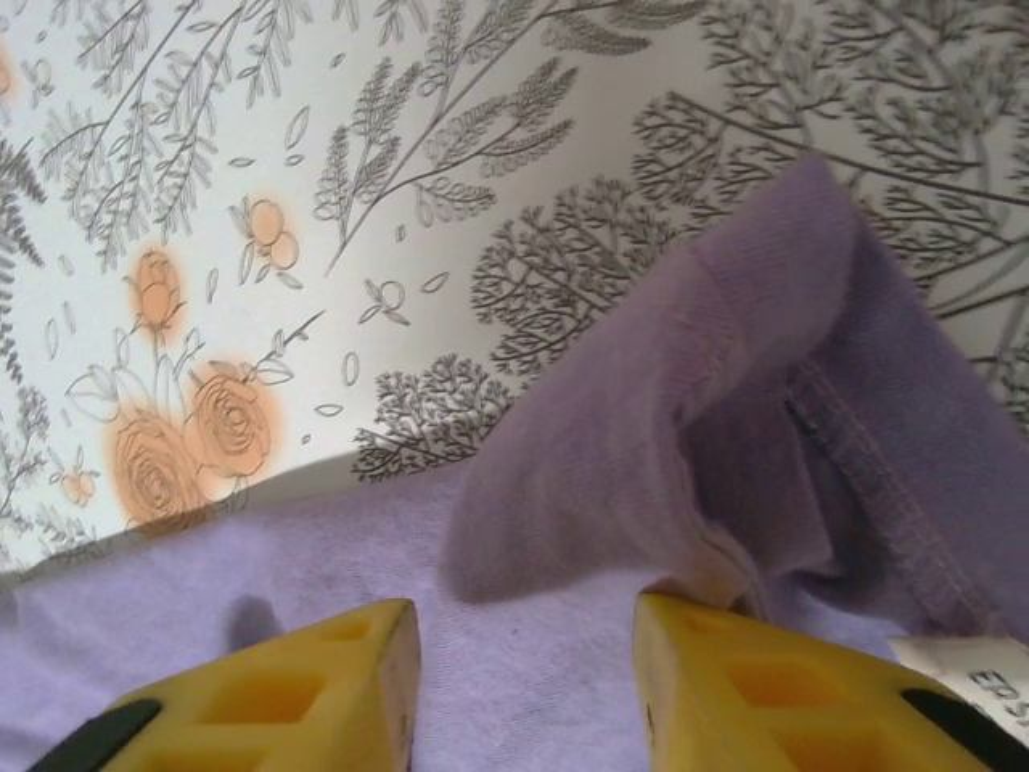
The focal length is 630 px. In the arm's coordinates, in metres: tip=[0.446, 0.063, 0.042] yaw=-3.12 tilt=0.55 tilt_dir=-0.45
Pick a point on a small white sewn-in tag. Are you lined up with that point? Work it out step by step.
Small white sewn-in tag: at (981, 668)
Spot straight below the gripper: (556, 593)
Error right in the image: about 0.059 m
Error up in the image: about -0.003 m
Image right, in the arm's axes = (cos(yaw), sin(yaw)) = (cos(-3.12), sin(-3.12)) = (-1.000, -0.022)
Image up, in the arm's axes = (-sin(yaw), cos(yaw)) = (0.022, -1.000)
Move = error right * image right + error up * image up = 0.059 * (-1.000, -0.022) + (-0.003) * (0.022, -1.000) = (-0.059, 0.002) m
Target = tip + move = (0.446, 0.063) + (-0.059, 0.002) = (0.387, 0.065) m
Distance to move = sqrt((-0.059)^2 + 0.002^2) = 0.059 m
Lined up (within 0.02 m)? 0.059 >= 0.02, so no
